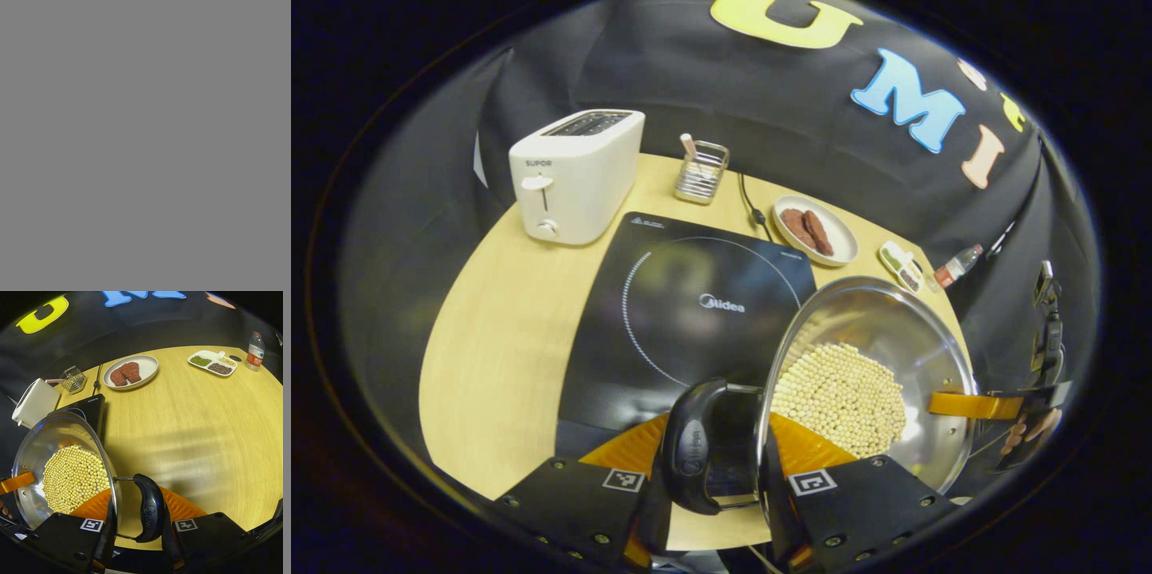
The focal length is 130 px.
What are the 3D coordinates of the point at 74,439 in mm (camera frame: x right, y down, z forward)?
(-121, 14, 204)

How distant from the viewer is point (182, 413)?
11.21 inches

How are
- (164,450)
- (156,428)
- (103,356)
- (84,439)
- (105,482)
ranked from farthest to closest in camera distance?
(103,356), (156,428), (164,450), (84,439), (105,482)

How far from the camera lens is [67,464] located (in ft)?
0.674

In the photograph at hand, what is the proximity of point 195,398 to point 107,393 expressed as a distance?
27.6cm

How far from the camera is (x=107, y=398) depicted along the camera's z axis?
1.249ft

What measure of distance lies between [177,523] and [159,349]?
2.177ft

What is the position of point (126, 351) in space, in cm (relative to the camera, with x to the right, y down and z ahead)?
(-6.8, -43.5, 47.7)

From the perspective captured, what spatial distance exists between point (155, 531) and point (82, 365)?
2.384 ft

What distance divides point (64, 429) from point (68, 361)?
55.1 centimetres

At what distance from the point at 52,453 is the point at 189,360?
0.516 meters

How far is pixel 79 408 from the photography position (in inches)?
12.50

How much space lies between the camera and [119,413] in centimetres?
33.8

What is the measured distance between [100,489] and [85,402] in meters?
0.270

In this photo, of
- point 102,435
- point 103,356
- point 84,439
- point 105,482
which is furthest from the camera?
point 103,356

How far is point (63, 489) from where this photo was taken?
0.597ft

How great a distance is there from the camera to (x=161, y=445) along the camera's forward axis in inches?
10.38

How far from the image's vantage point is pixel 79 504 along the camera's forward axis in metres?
0.159

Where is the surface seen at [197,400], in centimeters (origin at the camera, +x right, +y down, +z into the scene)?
(14.4, -9.5, 29.1)

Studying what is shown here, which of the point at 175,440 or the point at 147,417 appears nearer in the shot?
the point at 175,440

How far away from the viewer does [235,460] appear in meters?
0.201

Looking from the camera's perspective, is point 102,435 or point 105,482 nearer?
point 105,482

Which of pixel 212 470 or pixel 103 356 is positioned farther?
pixel 103 356
